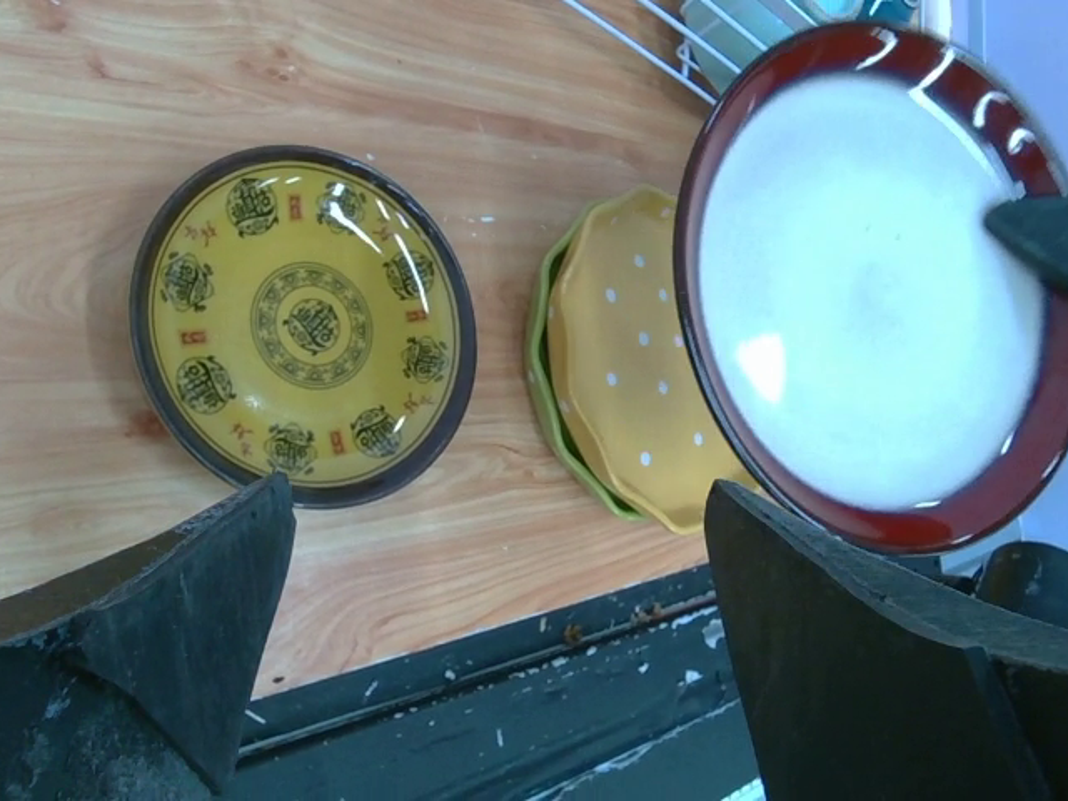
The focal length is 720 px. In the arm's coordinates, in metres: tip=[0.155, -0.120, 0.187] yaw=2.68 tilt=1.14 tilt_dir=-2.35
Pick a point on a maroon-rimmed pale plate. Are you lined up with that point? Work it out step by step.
Maroon-rimmed pale plate: pixel (853, 49)
Where the gripper would land if it went straight down: (247, 502)
Offset right in the picture: about 0.164 m
Offset up in the picture: about 0.174 m
Picture right, in the arm's axes = (cos(yaw), sin(yaw)) = (cos(2.68), sin(2.68)) = (-0.895, 0.445)
Picture up, in the arm's axes = (-sin(yaw), cos(yaw)) = (-0.445, -0.895)
Move = offset right * picture right + offset up * picture up = 0.164 * (-0.895, 0.445) + 0.174 * (-0.445, -0.895) = (-0.224, -0.083) m
New position = tip + move = (0.155, -0.120) + (-0.224, -0.083) = (-0.069, -0.203) m
Distance to move = sqrt((-0.224)^2 + (-0.083)^2) = 0.239 m
Lined up (within 0.02 m)? 0.239 >= 0.02, so no
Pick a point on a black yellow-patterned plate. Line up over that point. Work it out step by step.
Black yellow-patterned plate: pixel (302, 307)
Where the gripper would land if it went straight down: (247, 502)
Offset right in the picture: about 0.014 m
Offset up in the picture: about 0.083 m
Picture right, in the arm's axes = (cos(yaw), sin(yaw)) = (cos(2.68), sin(2.68)) = (-0.895, 0.445)
Picture up, in the arm's axes = (-sin(yaw), cos(yaw)) = (-0.445, -0.895)
Move = offset right * picture right + offset up * picture up = 0.014 * (-0.895, 0.445) + 0.083 * (-0.445, -0.895) = (-0.049, -0.068) m
New position = tip + move = (0.155, -0.120) + (-0.049, -0.068) = (0.106, -0.188) m
Distance to move = sqrt((-0.049)^2 + (-0.068)^2) = 0.084 m
Lined up already (within 0.02 m)? 0.084 >= 0.02, so no
